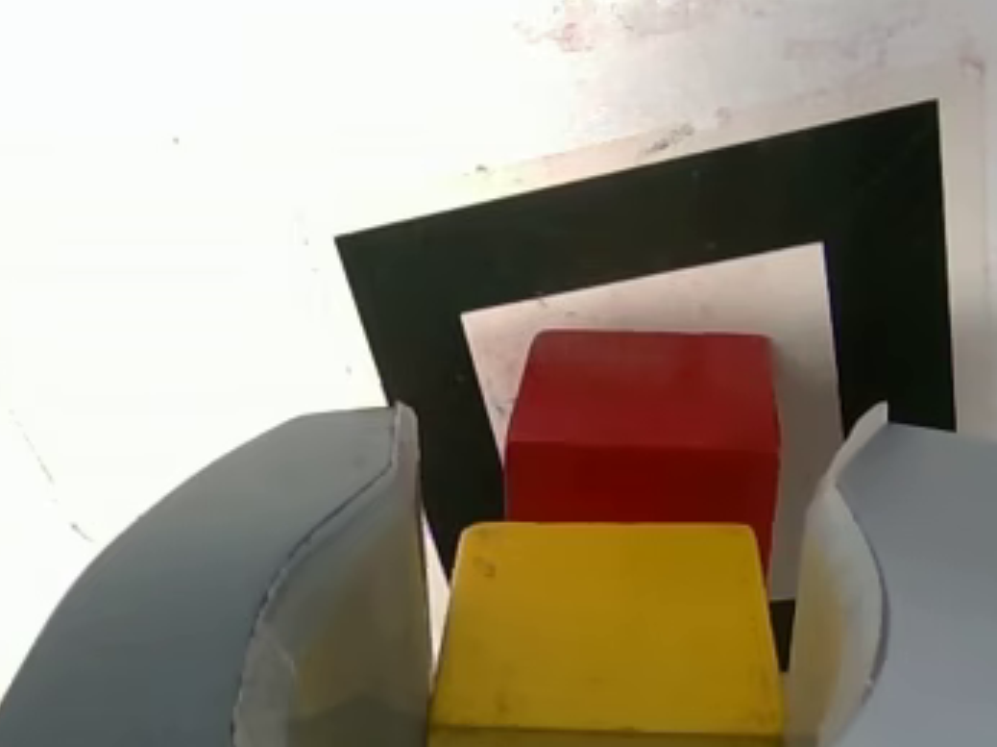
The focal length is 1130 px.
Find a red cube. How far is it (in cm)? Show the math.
Location: (635, 422)
Edge pixels: (514, 410), (779, 451)
Size in pixels = √((779 − 514)² + (451 − 410)²) = 268 px
Real size ≈ 4.0 cm
Distance = focal length × real size / size in pixels = 1130 × 4.0 / 268 = 16.9 cm
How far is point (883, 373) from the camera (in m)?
0.190
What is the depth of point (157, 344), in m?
0.214
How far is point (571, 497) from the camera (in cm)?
16.8
